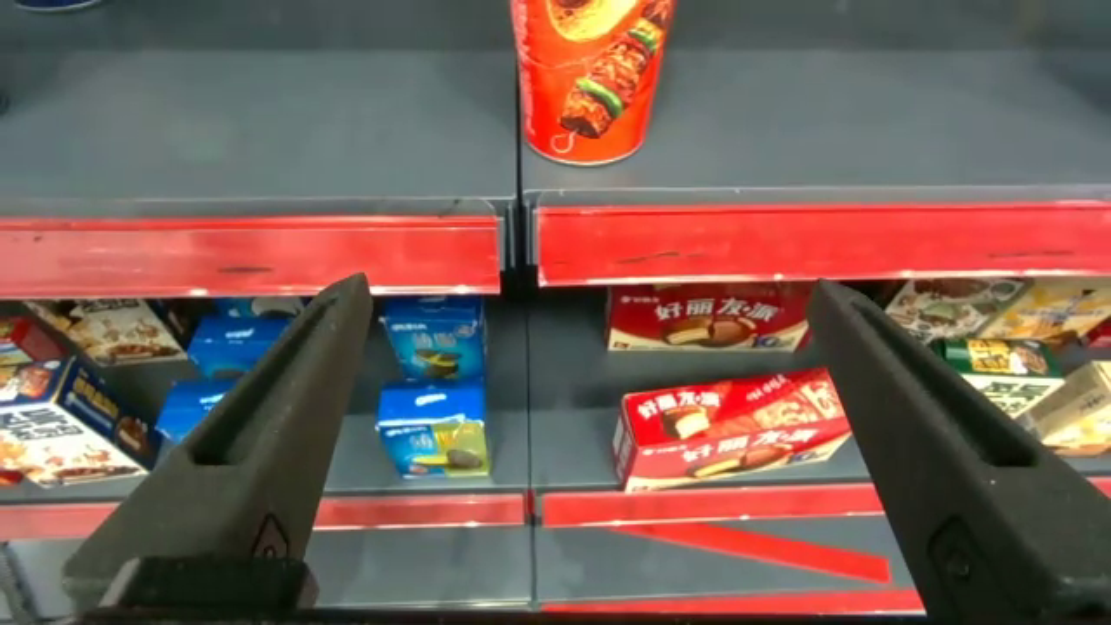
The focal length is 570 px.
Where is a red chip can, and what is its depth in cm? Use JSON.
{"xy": [587, 40], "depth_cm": 23.9}
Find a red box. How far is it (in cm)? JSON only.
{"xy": [757, 424], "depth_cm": 54.7}
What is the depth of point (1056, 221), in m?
0.29
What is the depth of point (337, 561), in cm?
85.9
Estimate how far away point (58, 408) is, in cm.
50.1
